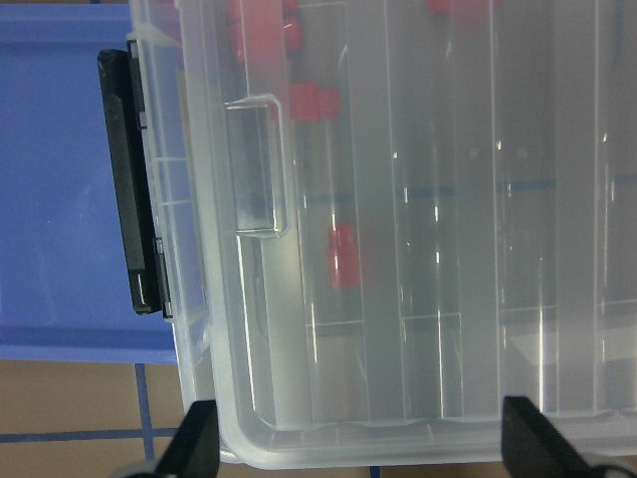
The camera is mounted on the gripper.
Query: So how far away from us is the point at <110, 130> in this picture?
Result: 30.5 cm
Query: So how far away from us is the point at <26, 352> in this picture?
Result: 45.6 cm
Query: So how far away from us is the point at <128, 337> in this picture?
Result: 46.7 cm
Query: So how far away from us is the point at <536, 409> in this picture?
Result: 13.1 cm
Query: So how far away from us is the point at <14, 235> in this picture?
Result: 46.5 cm
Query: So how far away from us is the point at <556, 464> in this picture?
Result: 11.1 cm
